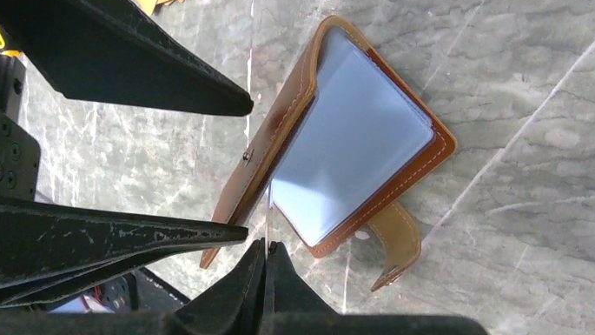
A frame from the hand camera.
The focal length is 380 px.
With respect to the gripper tips, the lateral displacement of the card holder at x=380, y=213 is 5.3 cm to the right.
